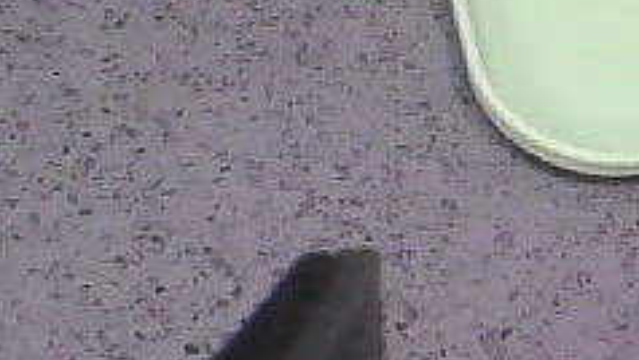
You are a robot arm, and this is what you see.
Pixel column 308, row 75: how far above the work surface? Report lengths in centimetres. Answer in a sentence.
Its height is 0.0 cm.

